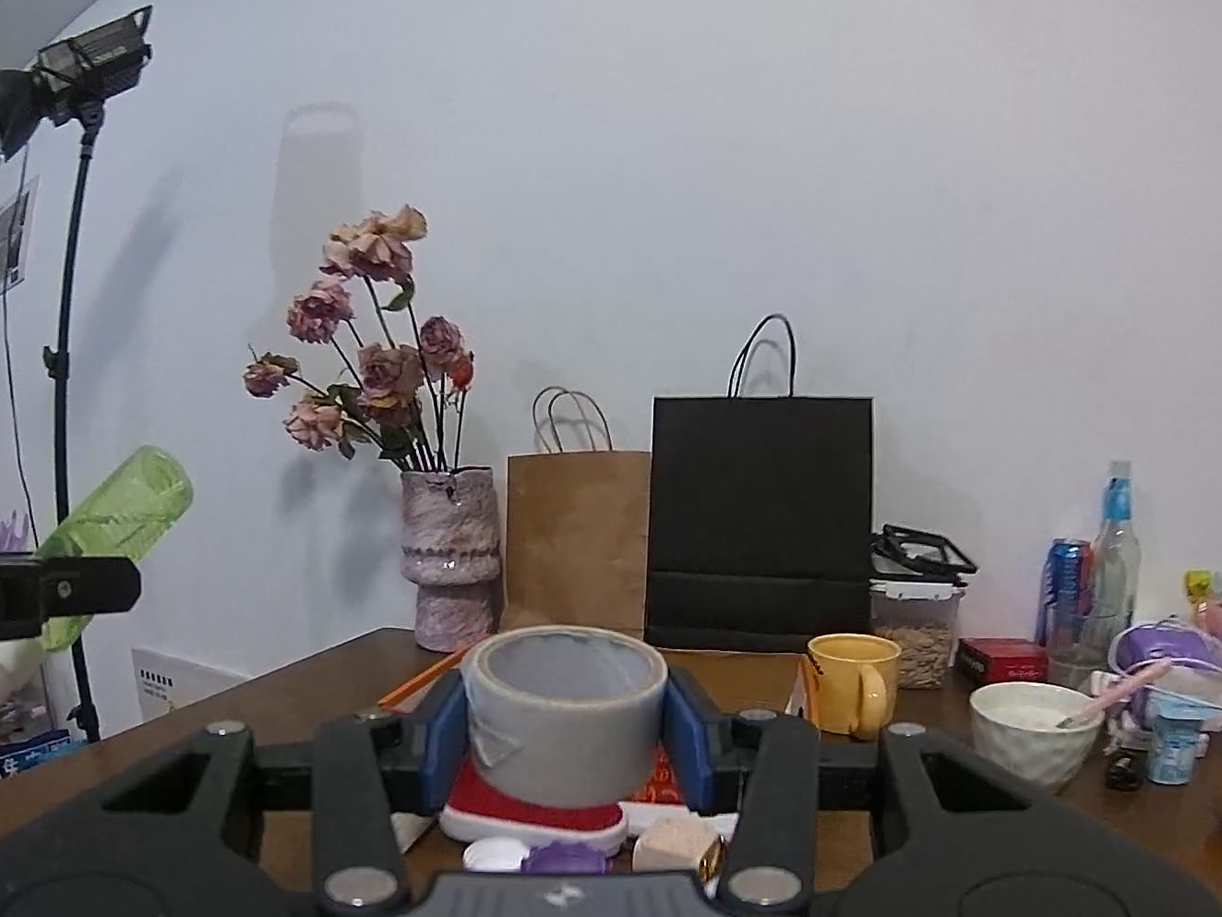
<question>Work out how far the white bowl at pixel (1034, 754) is from the yellow mug at pixel (859, 666).
[a] 0.03 m [b] 0.05 m [c] 0.10 m [d] 0.20 m</question>
<answer>[d]</answer>
<question>To pick up the white tape roll, how wide is it across?
[a] 0.03 m [b] 0.02 m [c] 0.01 m</question>
<answer>[a]</answer>
<question>Which lies at the greater depth: the white bowl at pixel (1034, 754) or the white tape roll?
[a] the white bowl [b] the white tape roll</question>
<answer>[a]</answer>
<question>How far into the scene is the yellow mug, counting from the camera?
[a] 0.96 m [b] 0.35 m [c] 0.58 m</question>
<answer>[c]</answer>
